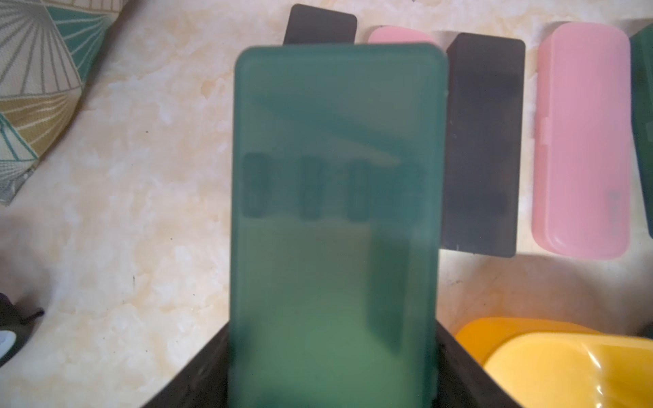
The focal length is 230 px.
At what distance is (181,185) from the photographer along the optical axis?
0.24 metres

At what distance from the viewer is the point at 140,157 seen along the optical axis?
0.24 metres

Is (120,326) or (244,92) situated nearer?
(244,92)

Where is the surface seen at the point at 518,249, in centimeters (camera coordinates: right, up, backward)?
(18.2, -4.3, -22.2)

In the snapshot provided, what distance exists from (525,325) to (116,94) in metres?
0.44

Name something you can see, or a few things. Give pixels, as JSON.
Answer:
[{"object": "dark green pencil case", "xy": [336, 197]}]

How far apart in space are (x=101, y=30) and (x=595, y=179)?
0.48 m

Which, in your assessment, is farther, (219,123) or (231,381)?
(219,123)

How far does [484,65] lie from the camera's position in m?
0.21

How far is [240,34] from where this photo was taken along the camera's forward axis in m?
0.25

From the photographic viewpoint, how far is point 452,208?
202mm

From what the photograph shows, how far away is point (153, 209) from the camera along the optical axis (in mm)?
236

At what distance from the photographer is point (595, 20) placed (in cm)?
24.0

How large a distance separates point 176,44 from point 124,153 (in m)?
0.12

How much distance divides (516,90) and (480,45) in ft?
0.17

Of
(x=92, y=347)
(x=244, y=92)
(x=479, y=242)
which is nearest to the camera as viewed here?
(x=244, y=92)

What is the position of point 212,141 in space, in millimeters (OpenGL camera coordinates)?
(-123, 59, -241)

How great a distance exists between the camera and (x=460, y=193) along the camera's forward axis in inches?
7.98
